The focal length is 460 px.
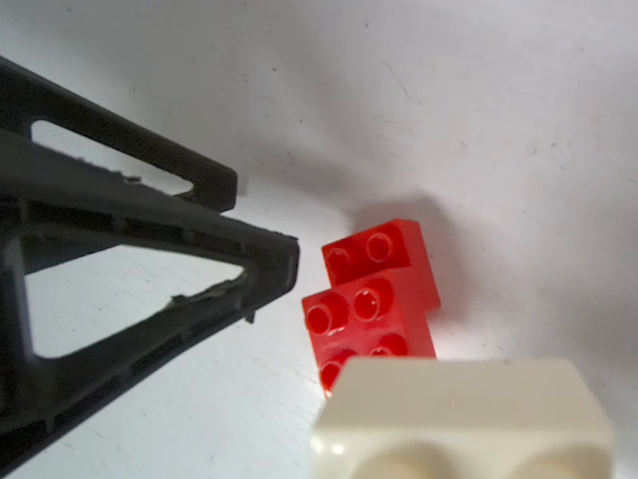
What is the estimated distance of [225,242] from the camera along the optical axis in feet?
0.434

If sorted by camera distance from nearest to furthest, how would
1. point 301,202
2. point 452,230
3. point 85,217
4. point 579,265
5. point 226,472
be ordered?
point 85,217 < point 579,265 < point 452,230 < point 301,202 < point 226,472

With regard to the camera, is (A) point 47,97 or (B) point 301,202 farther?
(B) point 301,202

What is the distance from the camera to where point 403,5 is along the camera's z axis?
0.544ft

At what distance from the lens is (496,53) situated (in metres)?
0.149

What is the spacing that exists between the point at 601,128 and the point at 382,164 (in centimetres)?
7.7

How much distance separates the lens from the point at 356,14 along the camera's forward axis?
0.175 metres

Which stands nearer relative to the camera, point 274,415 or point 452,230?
point 452,230

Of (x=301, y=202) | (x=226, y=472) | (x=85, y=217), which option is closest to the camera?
(x=85, y=217)

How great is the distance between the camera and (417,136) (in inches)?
6.41

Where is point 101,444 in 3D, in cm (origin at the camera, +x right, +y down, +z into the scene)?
(-9.5, 8.9, 24.3)

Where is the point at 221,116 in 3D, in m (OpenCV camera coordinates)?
(-0.036, -0.046, 0.206)

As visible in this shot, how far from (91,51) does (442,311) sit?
19.0 cm

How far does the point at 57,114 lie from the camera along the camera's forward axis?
16.5 cm

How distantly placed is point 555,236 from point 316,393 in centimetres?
10.8

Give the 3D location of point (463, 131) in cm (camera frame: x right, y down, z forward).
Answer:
(5.1, -3.5, 15.4)

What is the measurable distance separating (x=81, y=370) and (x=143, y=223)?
0.034 meters

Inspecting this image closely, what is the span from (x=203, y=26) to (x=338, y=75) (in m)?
0.065

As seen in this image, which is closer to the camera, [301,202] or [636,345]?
[636,345]

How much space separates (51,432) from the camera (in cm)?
11.8

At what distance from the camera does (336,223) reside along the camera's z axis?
0.587ft

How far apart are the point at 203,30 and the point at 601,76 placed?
157 mm

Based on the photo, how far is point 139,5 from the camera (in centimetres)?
22.6
